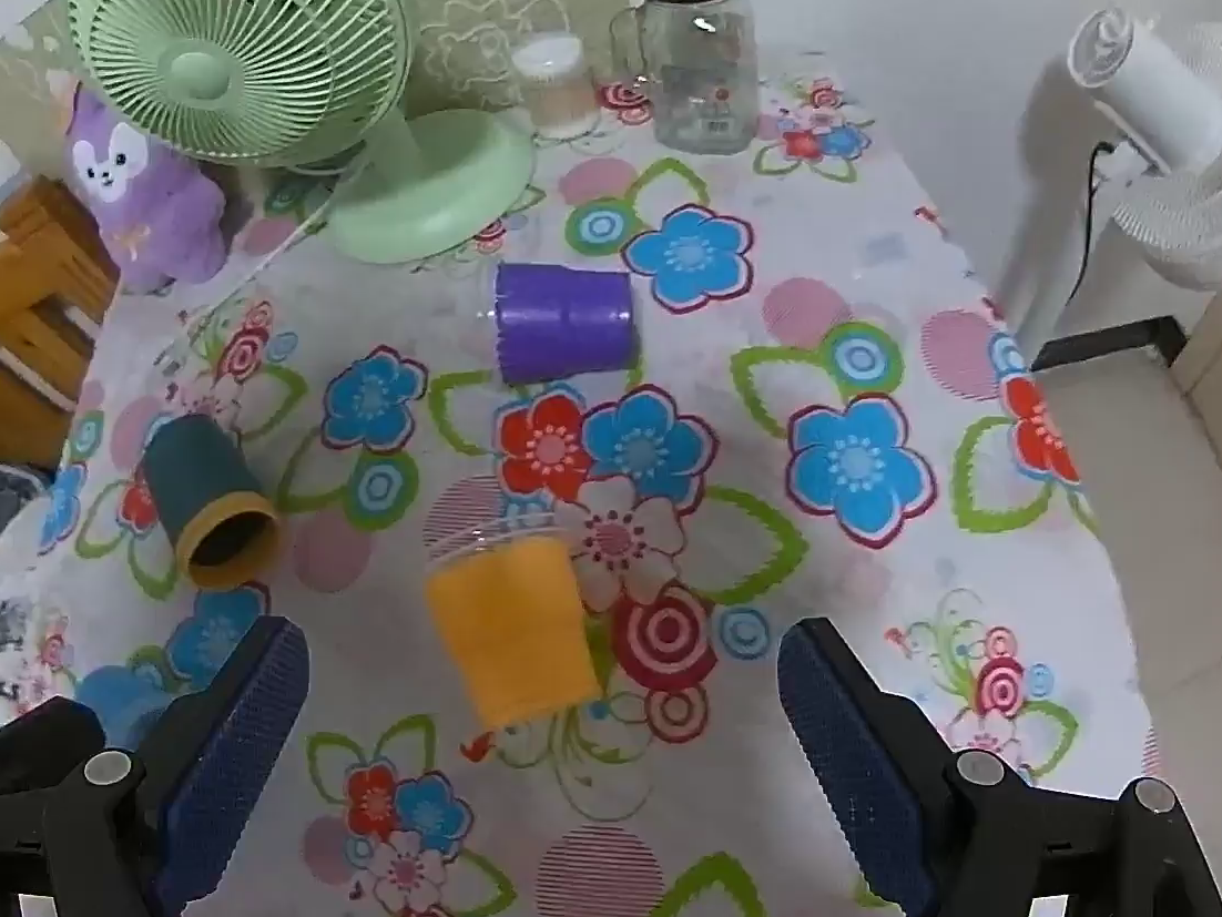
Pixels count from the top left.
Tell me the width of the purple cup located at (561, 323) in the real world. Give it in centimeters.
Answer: 7.0
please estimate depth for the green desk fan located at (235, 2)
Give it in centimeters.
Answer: 25.5
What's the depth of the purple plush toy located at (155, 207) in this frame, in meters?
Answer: 0.487
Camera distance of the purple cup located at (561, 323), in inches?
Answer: 13.8
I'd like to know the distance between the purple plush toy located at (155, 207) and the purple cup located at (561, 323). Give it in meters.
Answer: 0.388
